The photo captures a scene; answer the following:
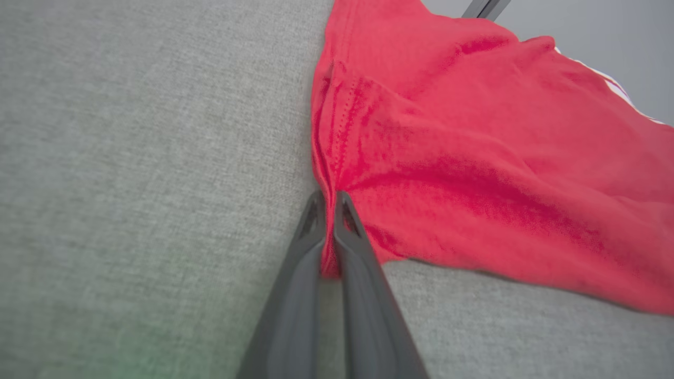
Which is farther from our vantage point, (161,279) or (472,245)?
(472,245)

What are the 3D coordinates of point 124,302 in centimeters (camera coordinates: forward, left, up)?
(7.2, 6.1, -3.5)

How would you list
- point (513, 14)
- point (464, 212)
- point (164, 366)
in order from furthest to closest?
point (513, 14), point (464, 212), point (164, 366)

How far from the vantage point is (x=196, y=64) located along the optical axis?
11.7cm

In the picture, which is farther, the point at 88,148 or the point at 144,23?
the point at 144,23

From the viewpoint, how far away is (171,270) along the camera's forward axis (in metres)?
0.078

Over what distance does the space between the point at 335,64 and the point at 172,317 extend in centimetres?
12.8

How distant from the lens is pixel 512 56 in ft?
0.632

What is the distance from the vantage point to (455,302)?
0.316ft

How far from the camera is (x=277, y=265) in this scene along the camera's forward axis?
0.283ft

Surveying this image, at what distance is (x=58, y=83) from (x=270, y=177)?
9.4cm

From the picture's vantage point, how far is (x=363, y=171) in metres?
0.108

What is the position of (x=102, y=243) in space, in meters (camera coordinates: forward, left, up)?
(0.077, 0.072, -0.019)

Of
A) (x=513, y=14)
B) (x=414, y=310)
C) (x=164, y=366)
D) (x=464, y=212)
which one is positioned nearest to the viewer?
(x=164, y=366)

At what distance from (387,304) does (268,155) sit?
7.1 centimetres

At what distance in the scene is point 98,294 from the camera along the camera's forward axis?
0.233 ft

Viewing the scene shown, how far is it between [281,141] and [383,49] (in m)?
0.097

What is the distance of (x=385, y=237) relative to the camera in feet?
0.320

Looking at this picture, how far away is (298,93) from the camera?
125 mm

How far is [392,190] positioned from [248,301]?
0.068 m

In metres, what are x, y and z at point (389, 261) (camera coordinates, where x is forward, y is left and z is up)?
(0.099, -0.021, -0.030)

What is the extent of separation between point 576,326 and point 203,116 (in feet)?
0.602

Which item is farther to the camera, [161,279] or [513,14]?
[513,14]
